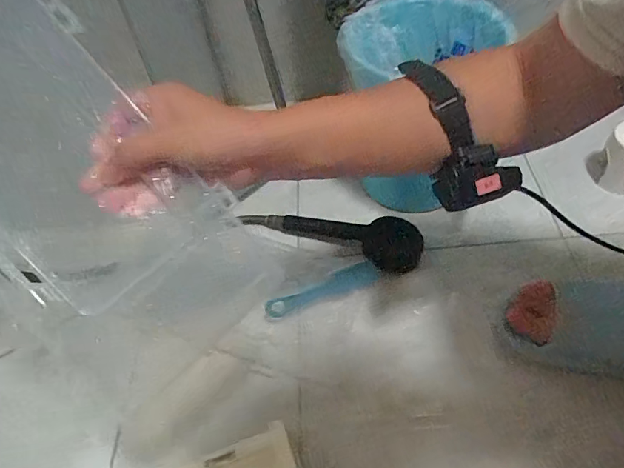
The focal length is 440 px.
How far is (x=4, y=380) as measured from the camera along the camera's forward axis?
588 millimetres

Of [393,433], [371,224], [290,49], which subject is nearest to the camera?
[393,433]

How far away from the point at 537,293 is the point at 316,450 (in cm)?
33.7

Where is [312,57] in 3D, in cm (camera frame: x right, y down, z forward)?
(0.1, -30.7, 77.3)

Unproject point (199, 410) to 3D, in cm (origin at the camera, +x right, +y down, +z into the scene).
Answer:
(-13.5, 21.4, 54.5)

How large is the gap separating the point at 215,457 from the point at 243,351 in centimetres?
13.8

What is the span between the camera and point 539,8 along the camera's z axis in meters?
0.67

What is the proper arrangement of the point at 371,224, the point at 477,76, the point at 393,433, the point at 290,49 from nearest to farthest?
the point at 477,76, the point at 393,433, the point at 371,224, the point at 290,49

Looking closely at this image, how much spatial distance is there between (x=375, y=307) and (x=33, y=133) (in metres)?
0.45

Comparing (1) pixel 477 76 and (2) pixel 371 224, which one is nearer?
(1) pixel 477 76

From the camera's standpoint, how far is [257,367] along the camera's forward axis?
57.2 cm

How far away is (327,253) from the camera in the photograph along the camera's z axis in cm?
68.2

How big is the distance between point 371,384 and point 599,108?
1.295ft

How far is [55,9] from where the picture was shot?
0.34 meters

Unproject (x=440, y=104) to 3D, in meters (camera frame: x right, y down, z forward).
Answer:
(0.103, -0.104, 0.351)

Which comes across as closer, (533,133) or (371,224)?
(533,133)

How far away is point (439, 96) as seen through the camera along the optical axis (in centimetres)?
35.3

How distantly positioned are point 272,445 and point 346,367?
0.463 ft

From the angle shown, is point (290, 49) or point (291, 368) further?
point (290, 49)

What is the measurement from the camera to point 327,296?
2.064 feet

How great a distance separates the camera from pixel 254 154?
0.36m

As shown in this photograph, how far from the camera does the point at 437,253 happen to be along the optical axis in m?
0.67

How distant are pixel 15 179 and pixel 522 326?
61.2 cm
